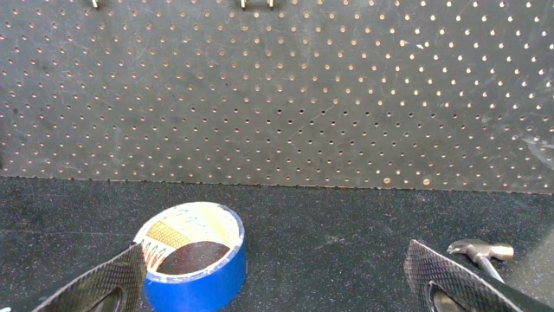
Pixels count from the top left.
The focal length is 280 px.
Is the gripper going to be short of the tape roll @ column 195, row 261 even after moving 80 millimeters in the direction it points? (Y/N)
Y
Looking at the image, how far left or right of the fingertips is the tape roll @ column 195, row 261? Report lengths in millimetres.
left: 85 millimeters
how far the hammer @ column 482, row 250 from gripper fingers
Report lengths in millimetres.
approx. 277 millimeters
